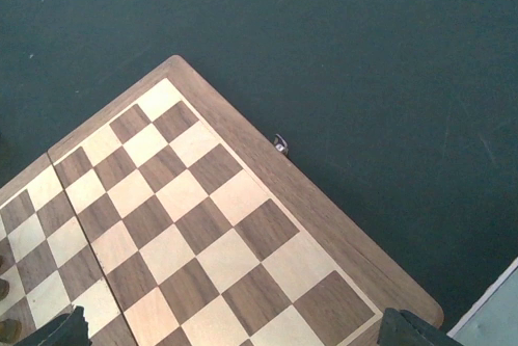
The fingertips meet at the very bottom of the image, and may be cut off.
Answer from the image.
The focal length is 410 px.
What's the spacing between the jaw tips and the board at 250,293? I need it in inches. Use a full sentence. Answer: From the fingertips, the distance to the board at 250,293 comes to 5.5 in.
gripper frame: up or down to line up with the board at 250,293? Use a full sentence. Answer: For pointing at the board at 250,293, the required vertical shift in the end effector's frame is down.
